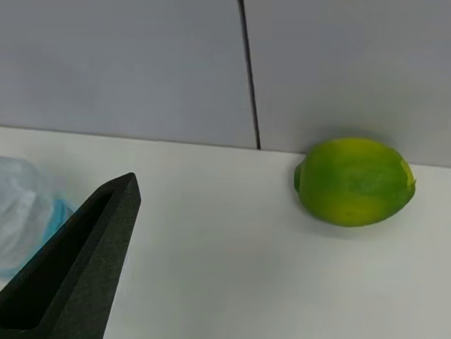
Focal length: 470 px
(1) What does the green lime-like fruit measure across, in centimeters?
Solution: 8.6
(2) From where this photo was taken, how far away is the green lime-like fruit, in centimeters?
Solution: 31.7
